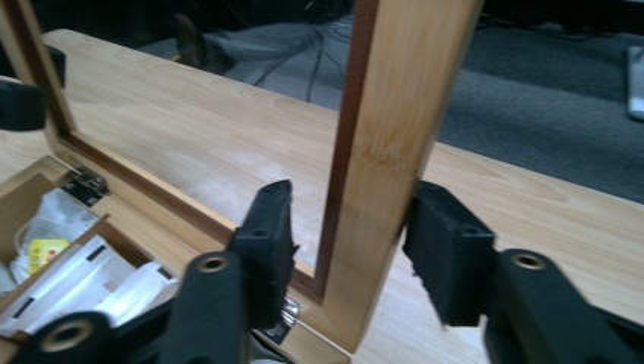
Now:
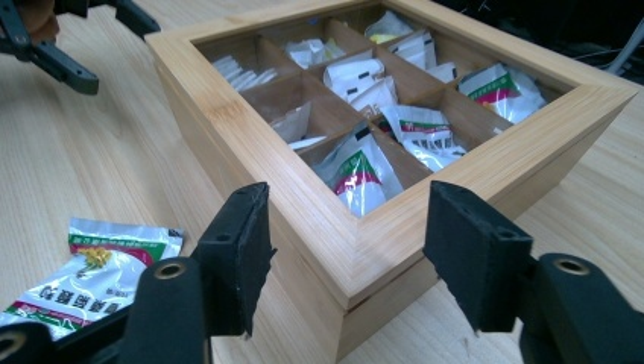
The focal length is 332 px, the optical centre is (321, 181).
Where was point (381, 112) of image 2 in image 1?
out of view
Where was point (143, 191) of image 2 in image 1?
out of view
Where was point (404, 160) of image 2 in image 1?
out of view
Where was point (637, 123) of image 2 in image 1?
hidden
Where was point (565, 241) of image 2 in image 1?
out of view
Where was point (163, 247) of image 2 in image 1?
out of view
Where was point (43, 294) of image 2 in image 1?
out of view
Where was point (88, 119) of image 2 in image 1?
out of view
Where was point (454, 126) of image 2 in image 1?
out of view
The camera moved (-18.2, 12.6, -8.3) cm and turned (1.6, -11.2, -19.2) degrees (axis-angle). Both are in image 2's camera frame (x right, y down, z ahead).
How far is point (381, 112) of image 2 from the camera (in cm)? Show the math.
Match in image 1: out of view, so can't triangulate
Depth ≈ 19.4 cm
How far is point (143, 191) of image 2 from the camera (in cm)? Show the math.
Match in image 1: out of view, so can't triangulate
Depth ≈ 25.3 cm
